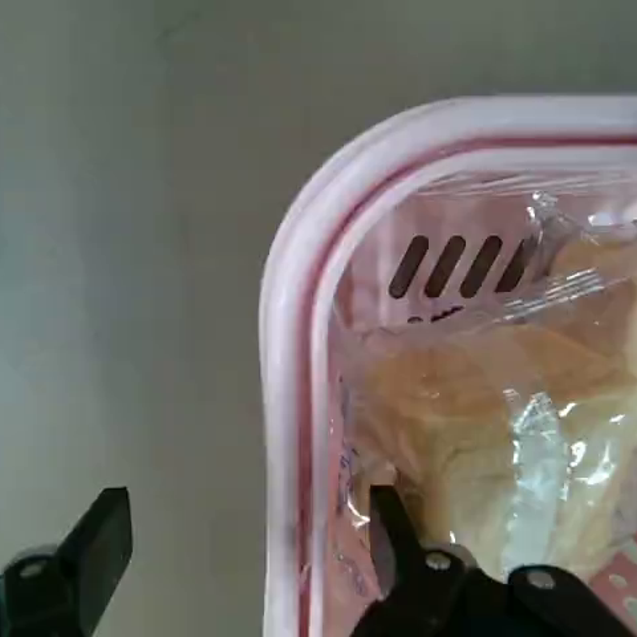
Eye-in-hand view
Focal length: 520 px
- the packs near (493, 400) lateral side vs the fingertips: right
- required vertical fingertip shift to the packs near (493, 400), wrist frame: up by 35 millimetres
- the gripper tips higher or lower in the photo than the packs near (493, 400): lower
